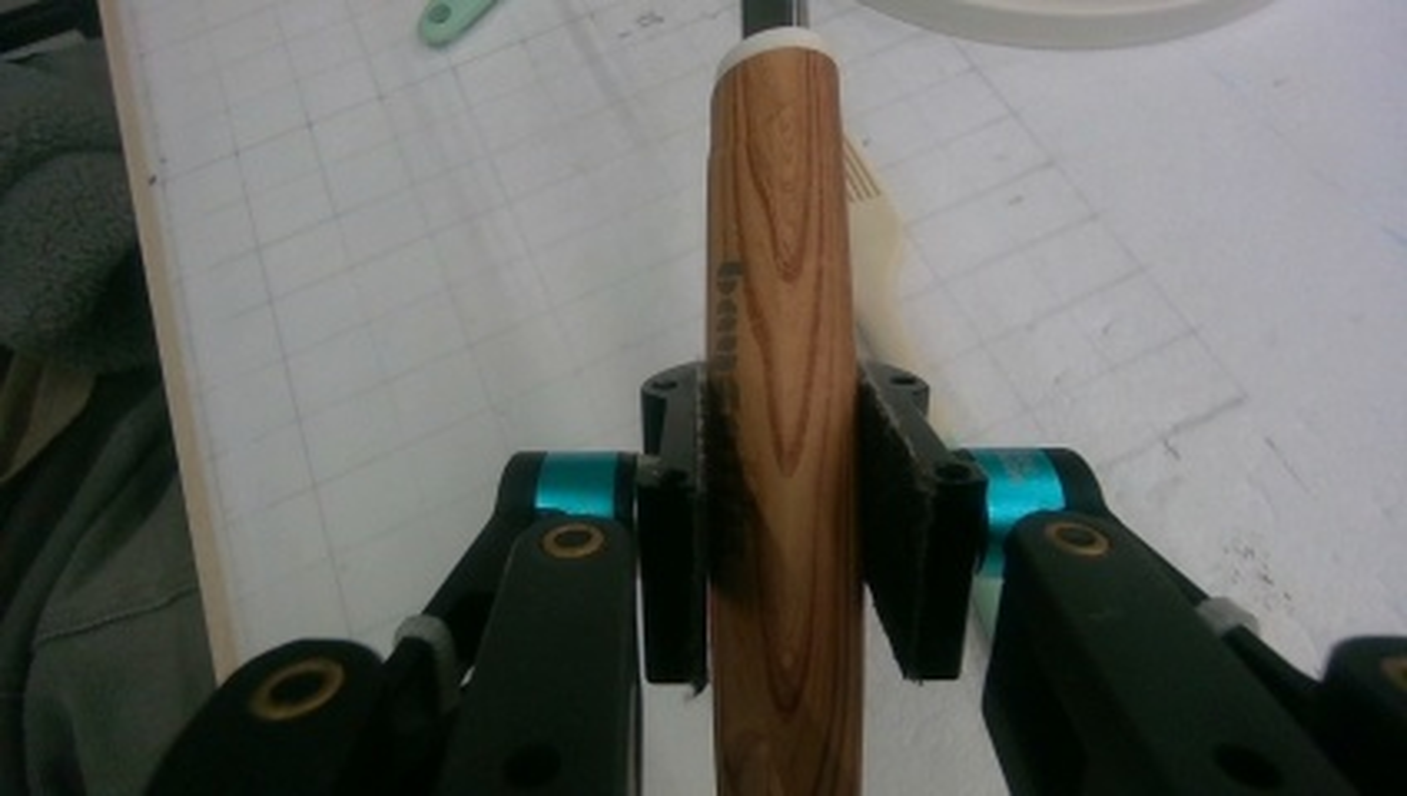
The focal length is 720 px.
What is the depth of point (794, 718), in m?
0.072
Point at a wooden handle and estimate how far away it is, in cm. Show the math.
Position in the image: (778, 422)
Edges: (707, 423), (850, 420)
Span in the image = sqrt((850 - 707)^2 + (423 - 420)^2) = 143 px
True span ≈ 1.6 cm
Distance from the camera = focal length * true span / span in the image = 720 * 1.6 / 143 = 8.1 cm
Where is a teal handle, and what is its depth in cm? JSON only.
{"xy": [436, 38], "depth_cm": 22.7}
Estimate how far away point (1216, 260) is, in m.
0.185
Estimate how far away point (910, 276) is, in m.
0.189
